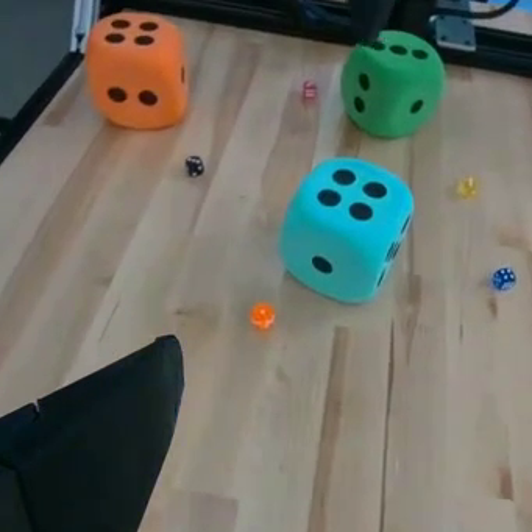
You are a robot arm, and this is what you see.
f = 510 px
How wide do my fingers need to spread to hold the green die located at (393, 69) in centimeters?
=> 10.3 centimetres
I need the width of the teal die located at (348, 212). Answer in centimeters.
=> 8.1 centimetres
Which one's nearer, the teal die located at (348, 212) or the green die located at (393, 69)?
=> the teal die
